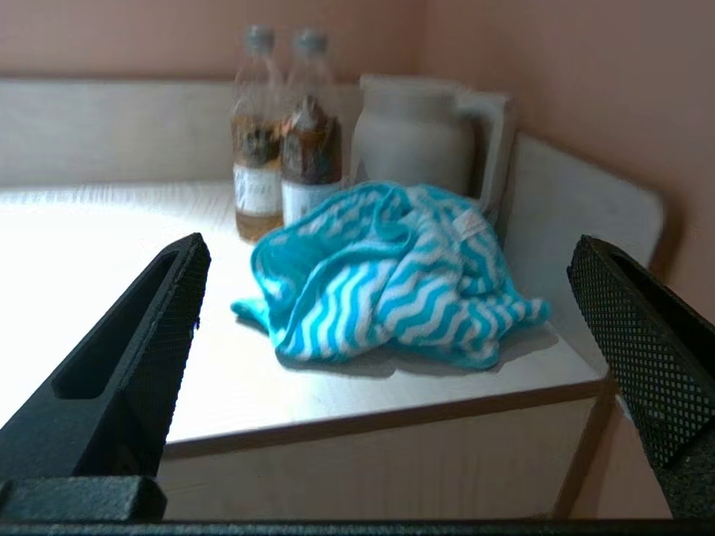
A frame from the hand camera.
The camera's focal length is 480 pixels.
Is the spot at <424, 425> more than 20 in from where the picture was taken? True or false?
False
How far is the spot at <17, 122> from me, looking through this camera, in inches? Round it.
26 in
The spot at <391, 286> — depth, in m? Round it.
0.38 m
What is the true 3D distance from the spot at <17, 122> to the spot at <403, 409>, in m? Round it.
0.68 m
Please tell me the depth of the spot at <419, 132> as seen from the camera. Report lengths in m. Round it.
0.49 m
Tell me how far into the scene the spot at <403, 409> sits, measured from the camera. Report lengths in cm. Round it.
36 cm
